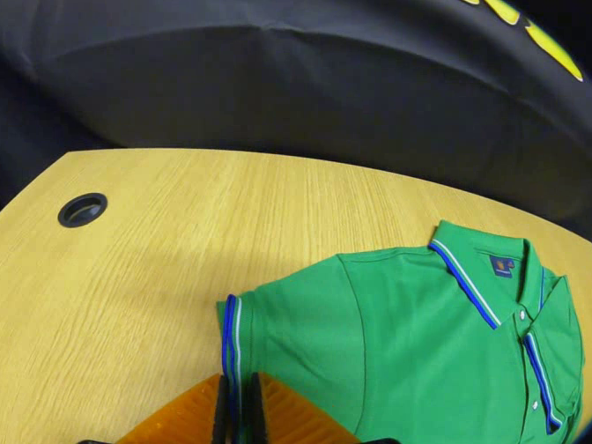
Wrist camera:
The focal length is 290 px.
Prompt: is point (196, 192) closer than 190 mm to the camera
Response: no

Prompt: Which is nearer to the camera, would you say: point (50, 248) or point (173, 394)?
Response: point (173, 394)

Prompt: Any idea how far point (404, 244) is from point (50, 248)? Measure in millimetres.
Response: 313 mm

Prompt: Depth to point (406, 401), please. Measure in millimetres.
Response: 127 mm

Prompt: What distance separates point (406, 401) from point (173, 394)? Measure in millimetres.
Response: 137 mm

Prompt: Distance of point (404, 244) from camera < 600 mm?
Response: yes

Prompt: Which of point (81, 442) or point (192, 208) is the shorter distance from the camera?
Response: point (81, 442)

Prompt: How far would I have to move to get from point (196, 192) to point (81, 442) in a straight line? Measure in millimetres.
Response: 241 mm

